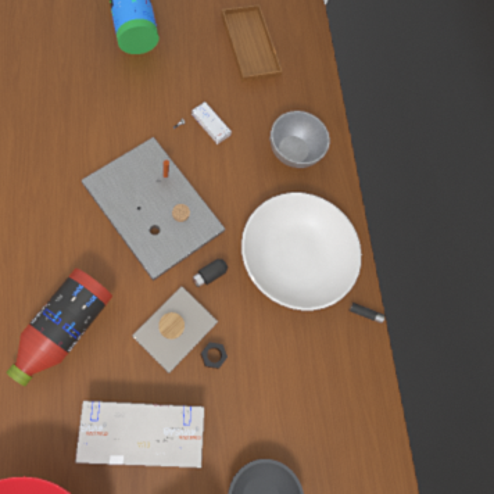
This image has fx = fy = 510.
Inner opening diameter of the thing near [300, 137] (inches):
3
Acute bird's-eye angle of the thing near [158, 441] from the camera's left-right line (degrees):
1
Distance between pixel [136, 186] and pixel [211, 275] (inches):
7
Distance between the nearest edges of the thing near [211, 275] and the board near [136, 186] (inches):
1
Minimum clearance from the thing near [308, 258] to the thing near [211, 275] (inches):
1
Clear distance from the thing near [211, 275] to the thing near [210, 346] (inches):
3
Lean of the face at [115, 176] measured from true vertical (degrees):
90
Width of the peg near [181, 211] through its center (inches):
1
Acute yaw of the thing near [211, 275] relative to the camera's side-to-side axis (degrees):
35
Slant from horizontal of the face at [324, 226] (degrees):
38
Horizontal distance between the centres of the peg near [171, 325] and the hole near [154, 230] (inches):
6
